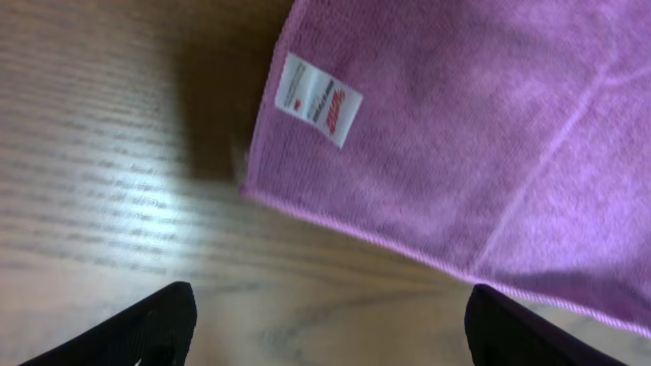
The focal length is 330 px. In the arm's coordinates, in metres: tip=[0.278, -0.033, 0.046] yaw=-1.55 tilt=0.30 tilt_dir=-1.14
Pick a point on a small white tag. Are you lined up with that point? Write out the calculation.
Small white tag: at (315, 98)
Where the gripper would land: (289, 217)
Offset right in the picture ≈ 0.011 m
Offset up in the picture ≈ 0.053 m
Picture right, in the arm's axes = (cos(yaw), sin(yaw)) = (cos(-1.55), sin(-1.55)) = (0.021, -1.000)
Picture up, in the arm's axes = (-sin(yaw), cos(yaw)) = (1.000, 0.021)
Move = offset right × picture right + offset up × picture up = 0.011 × (0.021, -1.000) + 0.053 × (1.000, 0.021) = (0.053, -0.010) m
Goal = tip + move = (0.278, -0.033) + (0.053, -0.010) = (0.331, -0.043) m
Distance to move = √(0.053² + (-0.010)²) = 0.054 m
Lined up (within 0.02 m)? 0.054 ≥ 0.02, so no
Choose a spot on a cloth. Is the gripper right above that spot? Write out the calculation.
Cloth: at (486, 173)
Where the gripper would land: (289, 217)
Offset right in the picture ≈ 0.101 m
Offset up in the picture ≈ 0.014 m
Picture right, in the arm's axes = (cos(yaw), sin(yaw)) = (cos(-1.55), sin(-1.55)) = (0.021, -1.000)
Picture up, in the arm's axes = (-sin(yaw), cos(yaw)) = (1.000, 0.021)
Move = offset right × picture right + offset up × picture up = 0.101 × (0.021, -1.000) + 0.014 × (1.000, 0.021) = (0.016, -0.101) m
Goal = tip + move = (0.278, -0.033) + (0.016, -0.101) = (0.294, -0.134) m
Distance to move = √(0.016² + (-0.101)²) = 0.102 m
Lined up (within 0.02 m)? 0.102 ≥ 0.02, so no
